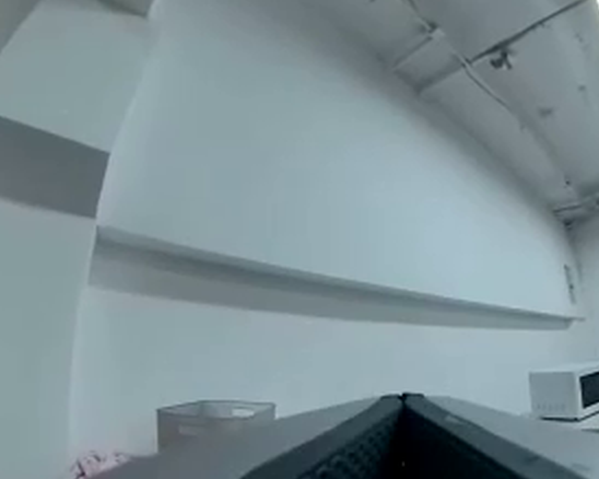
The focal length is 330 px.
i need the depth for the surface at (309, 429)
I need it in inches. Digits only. 3.4
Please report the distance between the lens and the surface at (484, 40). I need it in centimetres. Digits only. 184.7
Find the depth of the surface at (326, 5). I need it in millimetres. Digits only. 1768
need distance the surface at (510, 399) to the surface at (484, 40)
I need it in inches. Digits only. 108.6
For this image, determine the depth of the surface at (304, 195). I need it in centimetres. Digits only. 137.5
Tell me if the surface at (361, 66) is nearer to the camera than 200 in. Yep
